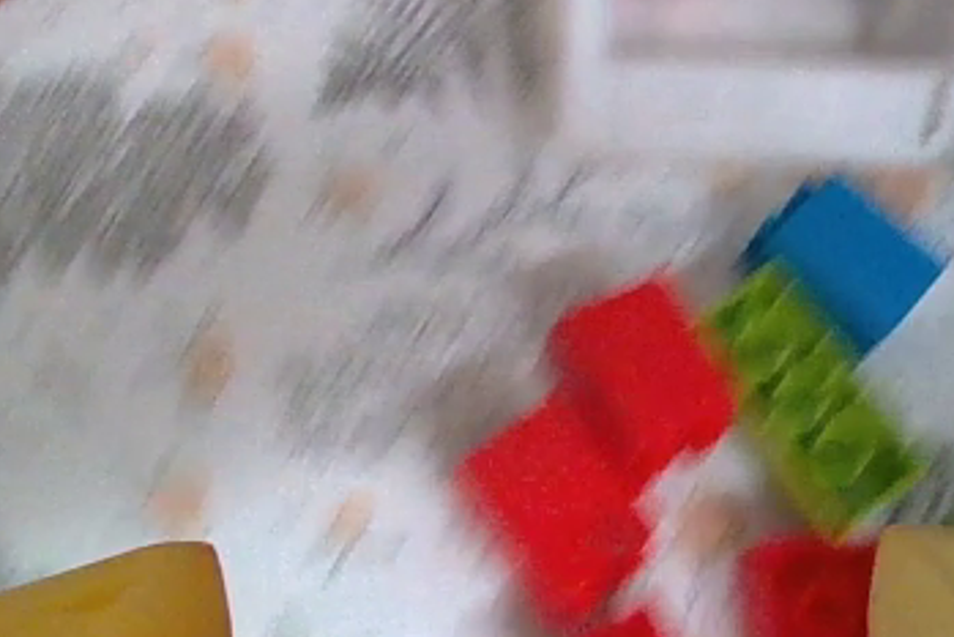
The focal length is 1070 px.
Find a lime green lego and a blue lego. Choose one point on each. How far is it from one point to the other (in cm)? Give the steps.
Lime green lego: pixel (837, 455), depth ~ 26.6 cm
Blue lego: pixel (832, 239), depth ~ 27.9 cm
Offset across the image ~ 5.4 cm
Depth offset = 27.9 - 26.6 = 1.3 cm
Straight-line distance = sqrt(offset across the image**2 + depth offset**2) = sqrt(5.4**2 + 1.3**2) = 5.6 cm
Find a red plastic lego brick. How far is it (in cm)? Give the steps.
Pixel: (539, 482)
Edge pixels: (508, 429), (611, 594)
Apparent size = sqrt((611 - 508)**2 + (594 - 429)**2) = 195 px
Real size ~ 4.3 cm
Distance from the camera = focal length * real size / apparent size = 1070 * 4.3 / 195 = 23.6 cm
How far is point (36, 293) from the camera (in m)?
0.28
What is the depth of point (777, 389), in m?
0.27
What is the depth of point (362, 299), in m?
0.29
